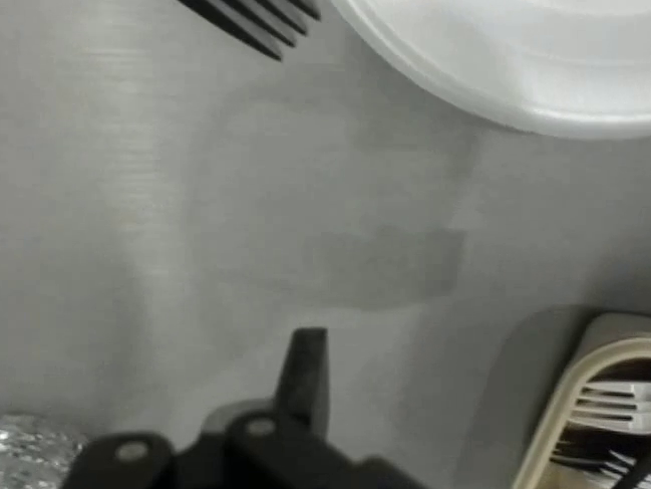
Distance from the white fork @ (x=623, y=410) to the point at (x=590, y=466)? 4.7 centimetres
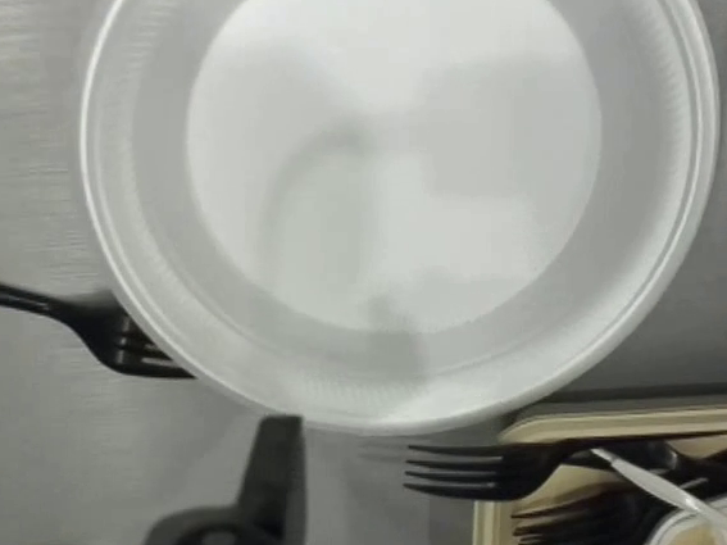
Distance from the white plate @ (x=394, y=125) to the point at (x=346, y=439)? 14.8 centimetres
